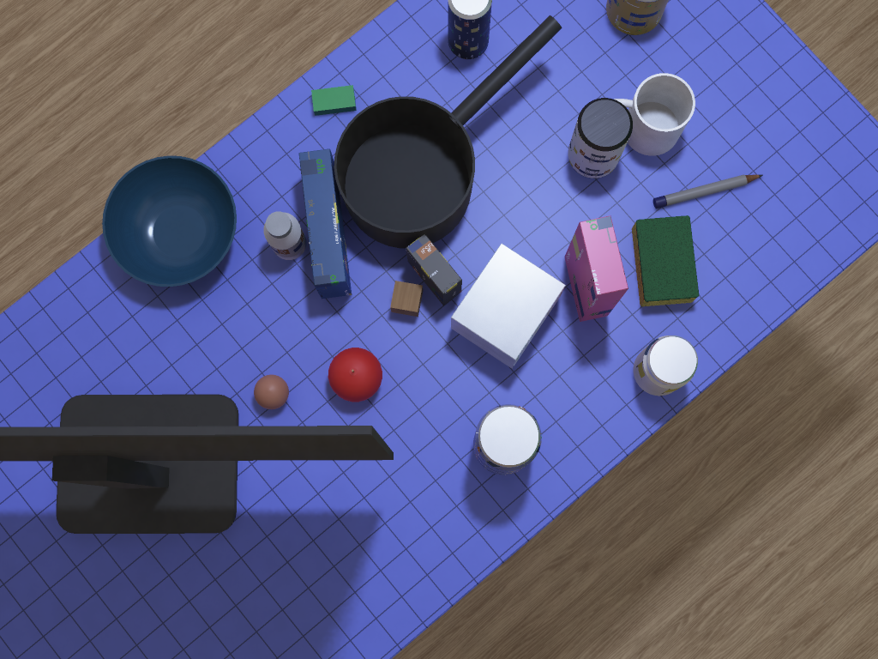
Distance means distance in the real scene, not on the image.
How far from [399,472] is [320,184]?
0.364 metres

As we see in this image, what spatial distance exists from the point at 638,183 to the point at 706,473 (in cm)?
102.2

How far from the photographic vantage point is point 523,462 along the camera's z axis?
1333 mm

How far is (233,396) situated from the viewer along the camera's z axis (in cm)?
150.0

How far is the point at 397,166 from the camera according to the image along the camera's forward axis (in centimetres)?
154.1

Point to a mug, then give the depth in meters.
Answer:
(659, 111), 1.550 meters

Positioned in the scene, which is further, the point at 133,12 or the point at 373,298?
the point at 133,12

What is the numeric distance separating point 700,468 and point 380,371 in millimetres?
1135

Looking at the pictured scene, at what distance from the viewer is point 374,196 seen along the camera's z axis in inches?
60.44

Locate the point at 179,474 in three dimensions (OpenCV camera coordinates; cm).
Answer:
(-31.8, 17.7, 147.6)

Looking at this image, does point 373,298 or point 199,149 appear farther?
point 199,149

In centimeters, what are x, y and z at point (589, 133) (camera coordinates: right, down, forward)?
(17.8, -23.2, 142.3)

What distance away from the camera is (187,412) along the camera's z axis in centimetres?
148.8

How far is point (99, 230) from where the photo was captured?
8.169 feet

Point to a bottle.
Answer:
(285, 235)

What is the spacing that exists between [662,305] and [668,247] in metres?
0.075

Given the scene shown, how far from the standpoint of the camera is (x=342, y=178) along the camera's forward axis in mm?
1508

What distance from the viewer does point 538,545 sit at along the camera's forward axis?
238.1cm

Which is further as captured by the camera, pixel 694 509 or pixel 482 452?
pixel 694 509
